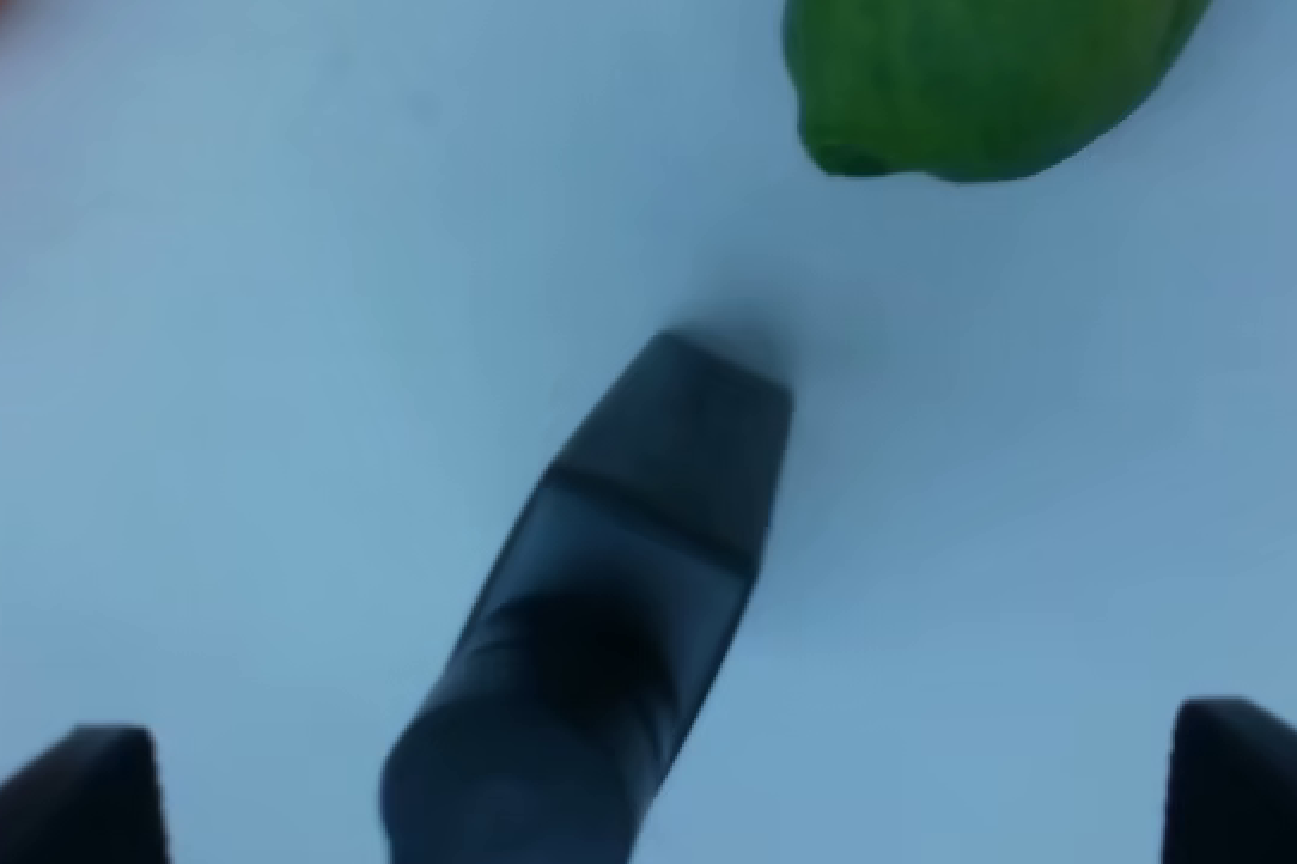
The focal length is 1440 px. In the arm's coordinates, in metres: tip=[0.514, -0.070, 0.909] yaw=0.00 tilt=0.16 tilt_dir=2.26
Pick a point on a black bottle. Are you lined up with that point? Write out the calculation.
Black bottle: at (522, 781)
Where the gripper would land: (728, 334)
Gap right in the image ≈ -0.023 m
Gap up in the image ≈ -0.034 m
Image right, in the arm's axes = (cos(yaw), sin(yaw)) = (cos(0.00), sin(0.00)) = (1.000, 0.000)
Image up, in the arm's axes = (-sin(yaw), cos(yaw)) = (0.000, 1.000)
Move = gap right · image right + gap up · image up = -0.023 · (1.000, 0.000) + (-0.034) · (0.000, 1.000) = (-0.023, -0.034) m
Goal = tip + move = (0.514, -0.070) + (-0.023, -0.034) = (0.491, -0.104) m
Distance to move = √((-0.023)² + (-0.034)²) = 0.041 m
Lined up (within 0.02 m)? 0.041 ≥ 0.02, so no
